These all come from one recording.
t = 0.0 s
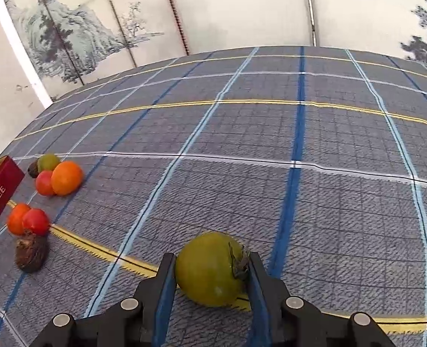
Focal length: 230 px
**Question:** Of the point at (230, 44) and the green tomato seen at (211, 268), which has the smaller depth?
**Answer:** the green tomato seen at (211, 268)

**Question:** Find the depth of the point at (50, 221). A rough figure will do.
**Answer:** 20 centimetres

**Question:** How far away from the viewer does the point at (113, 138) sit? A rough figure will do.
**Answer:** 29 centimetres

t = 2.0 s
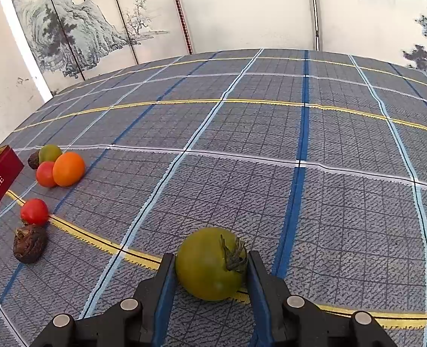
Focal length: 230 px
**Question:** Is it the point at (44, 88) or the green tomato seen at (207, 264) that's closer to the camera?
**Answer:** the green tomato seen at (207, 264)

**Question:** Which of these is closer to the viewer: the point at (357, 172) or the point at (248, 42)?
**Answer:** the point at (357, 172)

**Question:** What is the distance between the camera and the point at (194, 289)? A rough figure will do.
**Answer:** 10 centimetres

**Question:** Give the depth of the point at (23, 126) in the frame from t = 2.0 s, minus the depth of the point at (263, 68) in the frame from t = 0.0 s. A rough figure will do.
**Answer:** 19 centimetres

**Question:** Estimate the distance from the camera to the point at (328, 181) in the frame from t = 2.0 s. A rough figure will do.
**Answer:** 16 centimetres

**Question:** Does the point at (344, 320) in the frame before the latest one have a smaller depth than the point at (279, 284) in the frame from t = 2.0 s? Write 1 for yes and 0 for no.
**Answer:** 1

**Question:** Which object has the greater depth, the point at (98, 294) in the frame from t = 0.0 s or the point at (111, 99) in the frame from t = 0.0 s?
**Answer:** the point at (111, 99) in the frame from t = 0.0 s

